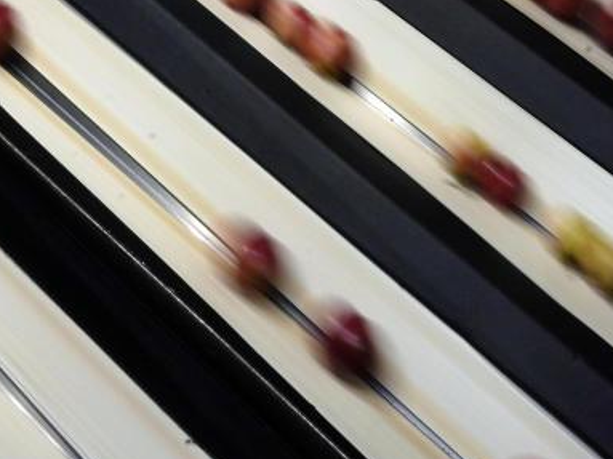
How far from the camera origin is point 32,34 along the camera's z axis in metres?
2.04

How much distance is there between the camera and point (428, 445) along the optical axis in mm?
1729

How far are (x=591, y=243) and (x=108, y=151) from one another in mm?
714

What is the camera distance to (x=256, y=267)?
5.96 feet

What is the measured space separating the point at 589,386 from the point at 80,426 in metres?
0.65

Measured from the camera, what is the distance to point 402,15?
6.67ft

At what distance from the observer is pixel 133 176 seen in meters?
1.92

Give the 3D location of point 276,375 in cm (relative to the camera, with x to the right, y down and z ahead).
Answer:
(-4, 19, 170)

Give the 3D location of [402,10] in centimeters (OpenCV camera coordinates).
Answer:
(15, -34, 203)

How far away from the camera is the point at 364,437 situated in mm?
1732

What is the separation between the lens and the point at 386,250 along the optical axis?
1.82 m

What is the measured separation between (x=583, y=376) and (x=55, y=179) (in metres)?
0.76

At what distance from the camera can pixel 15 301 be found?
69.3 inches

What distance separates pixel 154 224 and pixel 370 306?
1.10 feet

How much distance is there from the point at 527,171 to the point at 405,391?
39 cm

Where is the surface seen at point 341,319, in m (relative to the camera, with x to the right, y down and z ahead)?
(0.05, 0.12, 1.78)

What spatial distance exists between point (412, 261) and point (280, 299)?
19 centimetres

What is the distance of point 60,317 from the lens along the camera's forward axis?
5.73 ft
